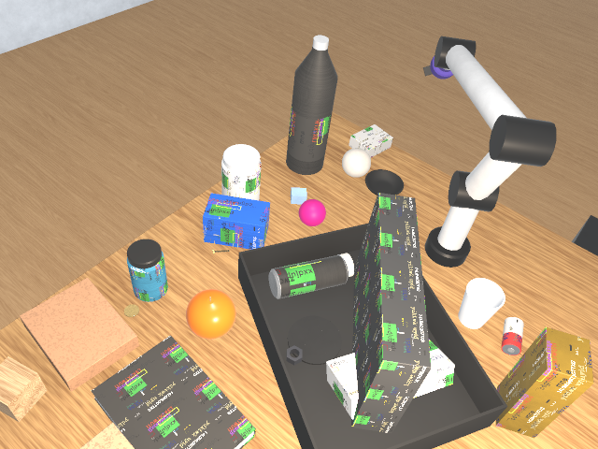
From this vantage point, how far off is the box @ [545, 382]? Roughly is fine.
0.74m
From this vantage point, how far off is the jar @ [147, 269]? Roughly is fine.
0.88m
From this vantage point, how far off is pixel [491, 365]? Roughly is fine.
0.93m
